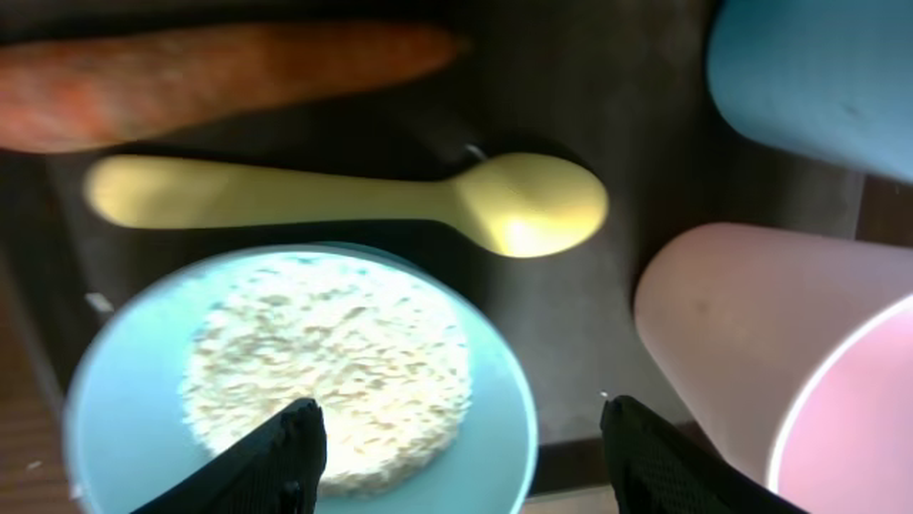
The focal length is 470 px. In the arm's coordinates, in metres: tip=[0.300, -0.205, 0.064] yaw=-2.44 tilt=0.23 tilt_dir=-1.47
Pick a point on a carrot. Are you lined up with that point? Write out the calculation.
Carrot: pixel (106, 92)
Where the gripper would land: (434, 312)
Error right in the picture ≈ -0.084 m
Error up in the picture ≈ 0.067 m
Picture right, in the arm's axes = (cos(yaw), sin(yaw)) = (cos(-2.44), sin(-2.44)) = (-0.764, -0.645)
Picture up, in the arm's axes = (-sin(yaw), cos(yaw)) = (0.645, -0.764)
Move = error right · picture right + error up · picture up = -0.084 · (-0.764, -0.645) + 0.067 · (0.645, -0.764) = (0.107, 0.003) m
Target = tip + move = (0.300, -0.205) + (0.107, 0.003) = (0.407, -0.202) m
Distance to move = √(0.107² + 0.003²) = 0.107 m
Lined up (within 0.02 m)? 0.107 ≥ 0.02, so no
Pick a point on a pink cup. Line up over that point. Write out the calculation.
Pink cup: pixel (775, 307)
Where the gripper would land: (434, 312)
Error right in the picture ≈ 0.073 m
Error up in the picture ≈ 0.020 m
Picture right, in the arm's axes = (cos(yaw), sin(yaw)) = (cos(-2.44), sin(-2.44)) = (-0.764, -0.645)
Picture up, in the arm's axes = (-sin(yaw), cos(yaw)) = (0.645, -0.764)
Move = error right · picture right + error up · picture up = 0.073 · (-0.764, -0.645) + 0.020 · (0.645, -0.764) = (-0.043, -0.062) m
Target = tip + move = (0.300, -0.205) + (-0.043, -0.062) = (0.257, -0.267) m
Distance to move = √((-0.043)² + (-0.062)²) = 0.075 m
Lined up before moving (within 0.02 m)? 0.075 ≥ 0.02, so no
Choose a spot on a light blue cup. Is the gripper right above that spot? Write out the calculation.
Light blue cup: pixel (134, 451)
Where the gripper would land: (434, 312)
Error right in the picture ≈ -0.086 m
Error up in the picture ≈ -0.028 m
Picture right, in the arm's axes = (cos(yaw), sin(yaw)) = (cos(-2.44), sin(-2.44)) = (-0.764, -0.645)
Picture up, in the arm's axes = (-sin(yaw), cos(yaw)) = (0.645, -0.764)
Move = error right · picture right + error up · picture up = -0.086 · (-0.764, -0.645) + (-0.028) · (0.645, -0.764) = (0.048, 0.077) m
Target = tip + move = (0.300, -0.205) + (0.048, 0.077) = (0.348, -0.128) m
Distance to move = √(0.048² + 0.077²) = 0.091 m
Lined up (within 0.02 m)? 0.091 ≥ 0.02, so no
